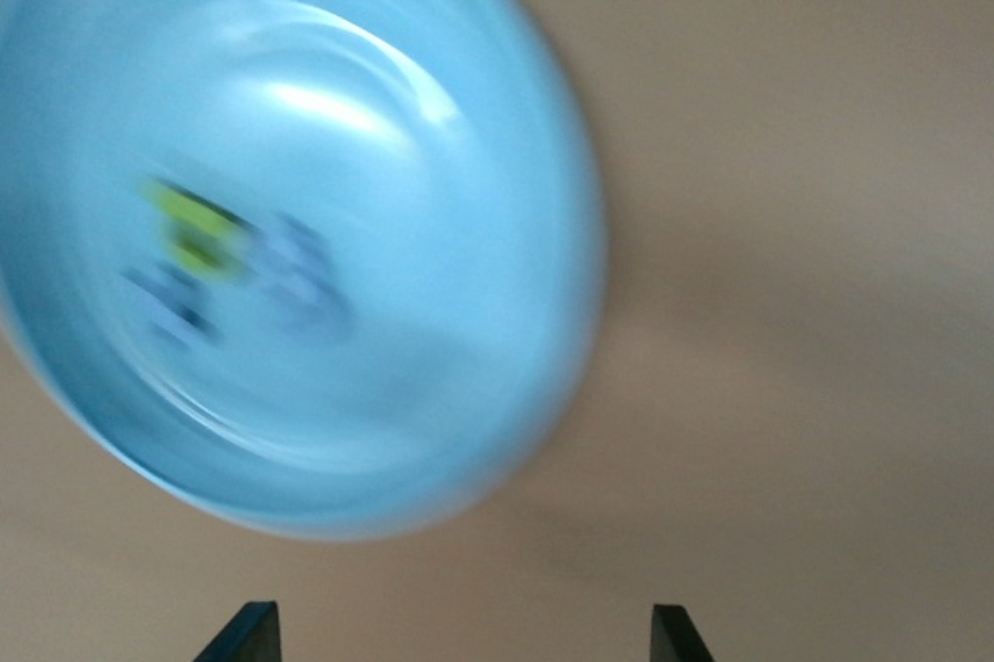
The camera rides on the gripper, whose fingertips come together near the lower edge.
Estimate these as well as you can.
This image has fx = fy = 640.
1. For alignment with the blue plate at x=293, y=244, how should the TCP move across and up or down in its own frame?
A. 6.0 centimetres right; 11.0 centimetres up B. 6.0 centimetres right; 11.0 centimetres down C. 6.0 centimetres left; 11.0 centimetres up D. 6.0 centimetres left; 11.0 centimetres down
C
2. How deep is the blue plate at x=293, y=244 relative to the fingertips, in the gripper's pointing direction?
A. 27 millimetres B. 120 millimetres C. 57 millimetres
C
